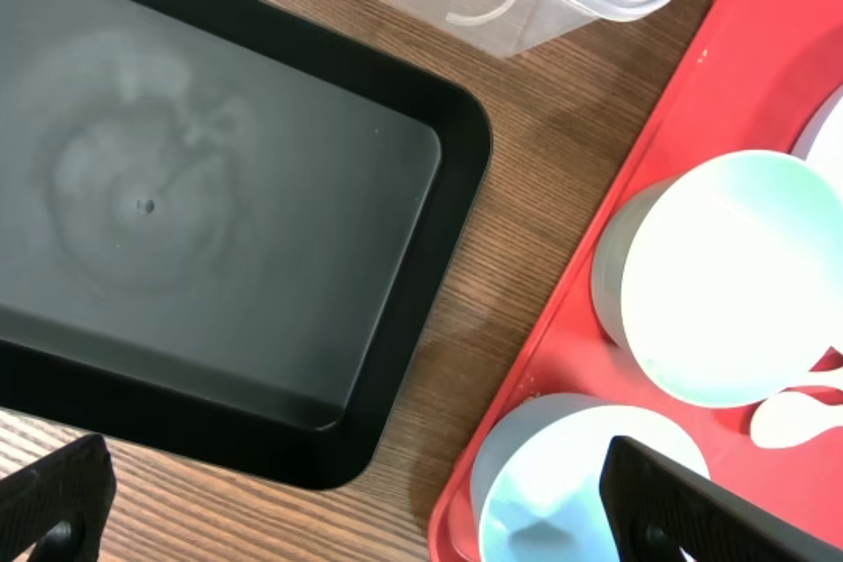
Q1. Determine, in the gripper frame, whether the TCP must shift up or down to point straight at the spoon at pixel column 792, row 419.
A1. To aim directly at the spoon at pixel column 792, row 419, the end effector must shift, in its own frame, down.

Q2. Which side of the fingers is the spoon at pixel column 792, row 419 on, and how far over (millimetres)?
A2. About 252 millimeters right, I think.

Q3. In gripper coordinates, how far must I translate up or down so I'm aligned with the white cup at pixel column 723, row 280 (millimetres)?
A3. The TCP, moving up or down in gripper coordinates to center on the white cup at pixel column 723, row 280, needs to go 47 millimeters down.

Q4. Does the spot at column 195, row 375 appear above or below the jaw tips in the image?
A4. In the image, the spot at column 195, row 375 is above the jaw tips.

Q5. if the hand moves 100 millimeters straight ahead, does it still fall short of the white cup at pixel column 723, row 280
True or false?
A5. true

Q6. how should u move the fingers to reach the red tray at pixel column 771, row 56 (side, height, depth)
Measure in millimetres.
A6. 215 millimeters right, 63 millimeters up and 218 millimeters forward in the hand's frame.

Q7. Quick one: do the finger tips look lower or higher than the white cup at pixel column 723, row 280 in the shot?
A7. The finger tips are lower in the shot.

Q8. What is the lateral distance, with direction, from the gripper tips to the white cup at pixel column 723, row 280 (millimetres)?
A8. My estimate is 198 millimeters right.

